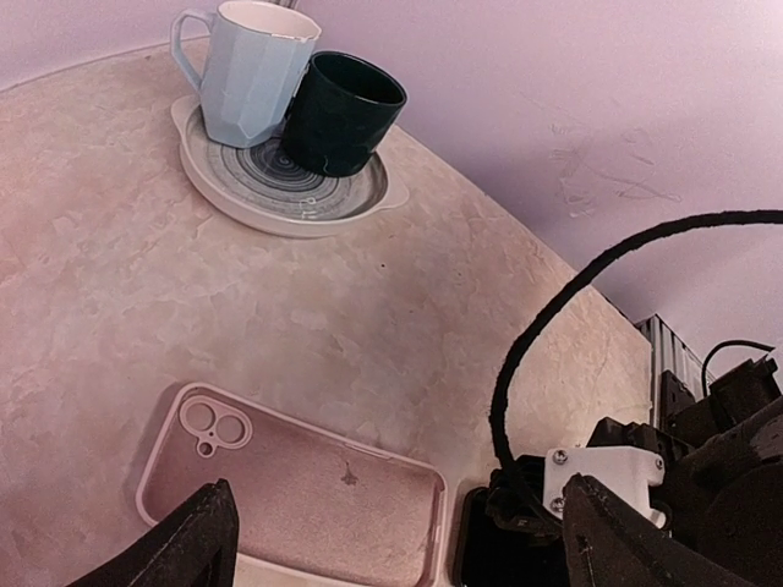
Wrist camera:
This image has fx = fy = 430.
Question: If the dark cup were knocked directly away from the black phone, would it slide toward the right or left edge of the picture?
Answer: left

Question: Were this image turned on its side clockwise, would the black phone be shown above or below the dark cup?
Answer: below

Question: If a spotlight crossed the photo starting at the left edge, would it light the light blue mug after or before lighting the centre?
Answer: before

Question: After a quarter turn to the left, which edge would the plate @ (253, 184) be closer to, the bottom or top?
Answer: bottom

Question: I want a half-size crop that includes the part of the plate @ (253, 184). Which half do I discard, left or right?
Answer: right

